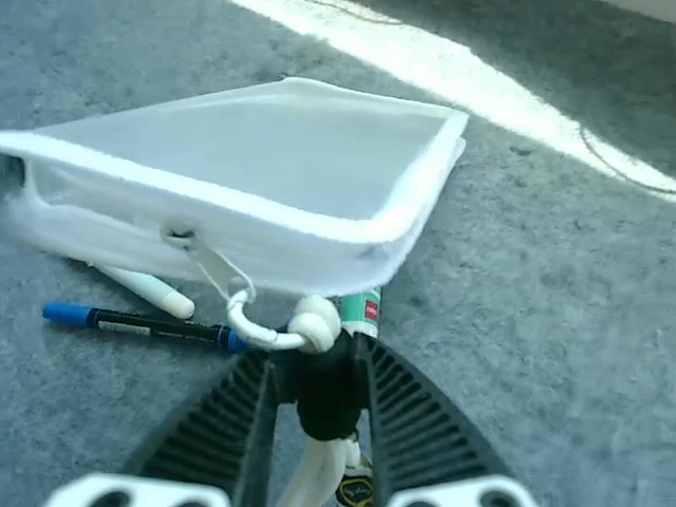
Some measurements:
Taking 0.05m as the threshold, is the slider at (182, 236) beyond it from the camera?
yes
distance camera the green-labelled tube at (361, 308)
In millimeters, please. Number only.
231
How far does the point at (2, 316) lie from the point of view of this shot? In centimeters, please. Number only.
25.8
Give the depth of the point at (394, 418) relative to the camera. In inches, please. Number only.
3.7
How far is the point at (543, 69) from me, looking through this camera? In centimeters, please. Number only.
34.4
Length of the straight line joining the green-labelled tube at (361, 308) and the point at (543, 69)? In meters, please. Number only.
0.236
